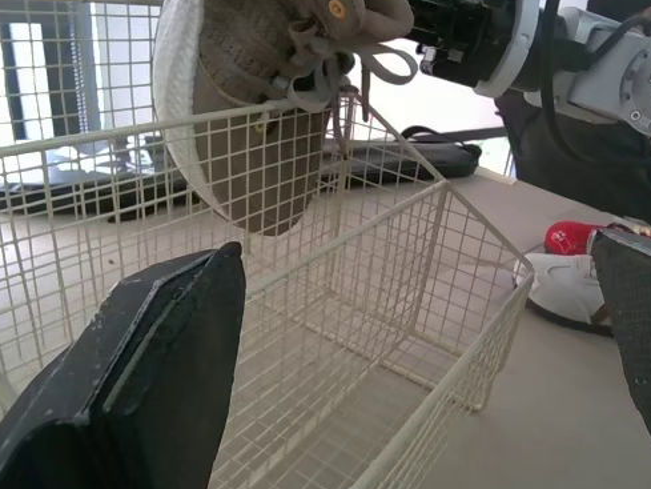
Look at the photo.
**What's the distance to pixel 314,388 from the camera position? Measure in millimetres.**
339 millimetres.

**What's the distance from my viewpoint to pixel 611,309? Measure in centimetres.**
9.1 centimetres.

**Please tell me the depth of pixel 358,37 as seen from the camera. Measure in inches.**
8.4 inches.

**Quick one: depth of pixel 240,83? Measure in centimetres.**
22.8 centimetres.

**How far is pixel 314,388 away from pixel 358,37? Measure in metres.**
0.217 metres.

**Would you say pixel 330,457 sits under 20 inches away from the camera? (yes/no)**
Yes.

